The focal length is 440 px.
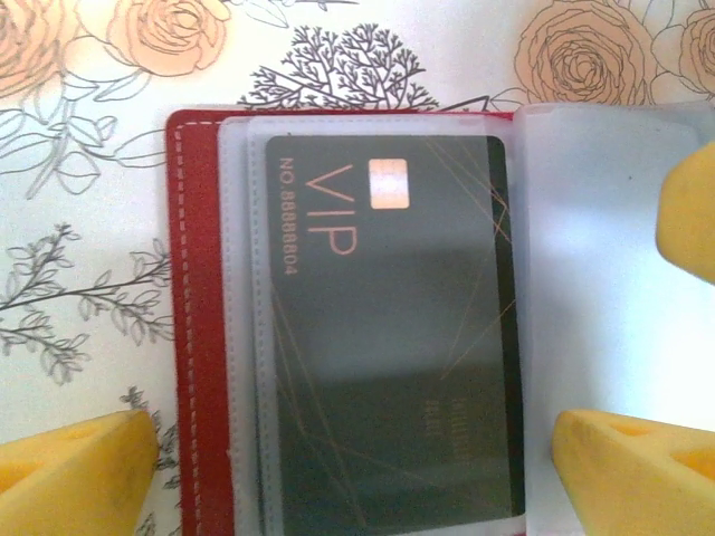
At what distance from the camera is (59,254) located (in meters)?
0.098

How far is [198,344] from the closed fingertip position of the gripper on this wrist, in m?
0.041

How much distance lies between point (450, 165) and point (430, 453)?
2.40 inches

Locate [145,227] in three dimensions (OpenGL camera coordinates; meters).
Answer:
(-0.050, 0.010, -0.100)

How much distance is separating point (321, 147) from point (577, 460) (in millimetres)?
83

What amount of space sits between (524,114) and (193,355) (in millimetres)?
90

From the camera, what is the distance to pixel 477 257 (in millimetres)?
93

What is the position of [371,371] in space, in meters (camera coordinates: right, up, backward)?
(0.002, -0.021, -0.090)

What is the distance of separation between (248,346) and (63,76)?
78mm

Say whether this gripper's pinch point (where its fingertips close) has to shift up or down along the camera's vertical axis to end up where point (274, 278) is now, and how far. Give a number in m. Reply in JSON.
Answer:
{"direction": "up", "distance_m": 0.032}

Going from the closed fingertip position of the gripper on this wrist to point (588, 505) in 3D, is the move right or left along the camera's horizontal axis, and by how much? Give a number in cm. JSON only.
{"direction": "right", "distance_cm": 4.2}

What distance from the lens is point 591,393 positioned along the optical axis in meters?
0.096

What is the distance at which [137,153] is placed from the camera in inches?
3.99

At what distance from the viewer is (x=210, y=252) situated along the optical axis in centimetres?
9.3

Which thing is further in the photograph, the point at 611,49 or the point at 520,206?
the point at 611,49

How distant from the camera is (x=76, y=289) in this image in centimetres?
9.8

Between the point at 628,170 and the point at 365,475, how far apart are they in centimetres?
8.9

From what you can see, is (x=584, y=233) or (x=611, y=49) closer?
(x=584, y=233)

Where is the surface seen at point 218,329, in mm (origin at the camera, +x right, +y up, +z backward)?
(-30, -13, -92)

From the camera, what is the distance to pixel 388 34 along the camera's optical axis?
0.360 feet

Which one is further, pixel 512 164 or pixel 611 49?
pixel 611 49

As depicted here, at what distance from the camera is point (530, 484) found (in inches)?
3.67

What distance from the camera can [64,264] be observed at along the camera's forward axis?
0.098 metres

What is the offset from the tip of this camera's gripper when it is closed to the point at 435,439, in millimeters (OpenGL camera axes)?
(14, -1, 3)

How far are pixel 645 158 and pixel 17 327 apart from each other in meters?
0.149
